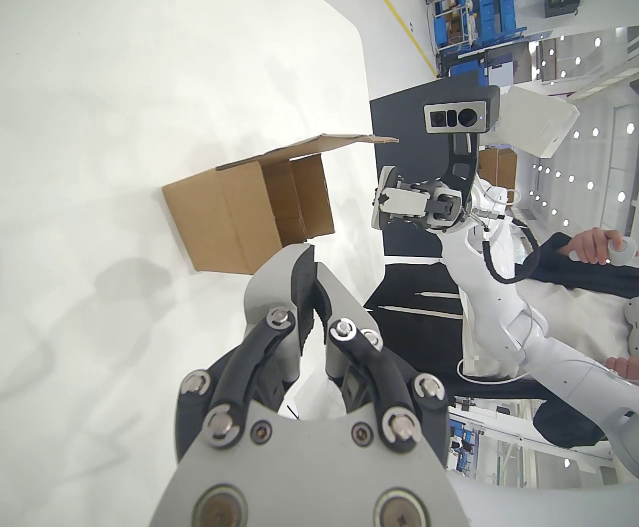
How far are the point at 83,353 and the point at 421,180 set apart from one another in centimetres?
116.4

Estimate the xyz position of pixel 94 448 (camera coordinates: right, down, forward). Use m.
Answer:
(-0.168, 0.141, 0.167)

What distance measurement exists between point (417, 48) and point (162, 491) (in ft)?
17.39

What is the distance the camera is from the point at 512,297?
38.6cm

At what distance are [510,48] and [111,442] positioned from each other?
26.073 feet

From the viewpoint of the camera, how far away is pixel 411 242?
1171mm

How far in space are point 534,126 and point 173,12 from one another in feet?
3.94

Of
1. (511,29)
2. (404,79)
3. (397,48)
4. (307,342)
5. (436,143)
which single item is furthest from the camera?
(511,29)

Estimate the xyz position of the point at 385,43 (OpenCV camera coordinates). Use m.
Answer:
(0.784, -2.381, 2.412)

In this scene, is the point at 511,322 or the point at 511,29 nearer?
the point at 511,322

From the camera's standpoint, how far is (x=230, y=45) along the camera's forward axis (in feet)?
0.80

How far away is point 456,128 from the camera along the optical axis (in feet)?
0.82

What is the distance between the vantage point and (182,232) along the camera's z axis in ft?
0.70

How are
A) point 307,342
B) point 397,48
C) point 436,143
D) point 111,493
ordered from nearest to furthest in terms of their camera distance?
1. point 111,493
2. point 307,342
3. point 436,143
4. point 397,48

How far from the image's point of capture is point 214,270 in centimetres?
21.7

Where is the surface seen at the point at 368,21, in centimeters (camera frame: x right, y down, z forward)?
(52.1, -224.3, 204.1)

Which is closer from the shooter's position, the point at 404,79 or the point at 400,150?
the point at 400,150

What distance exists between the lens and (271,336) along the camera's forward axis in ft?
0.26

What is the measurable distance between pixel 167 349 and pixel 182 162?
0.561 ft

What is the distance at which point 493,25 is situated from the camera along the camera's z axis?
4484mm

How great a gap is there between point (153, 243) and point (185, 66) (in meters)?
0.17

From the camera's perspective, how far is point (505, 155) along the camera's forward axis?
901 mm

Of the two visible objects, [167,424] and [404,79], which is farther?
[404,79]
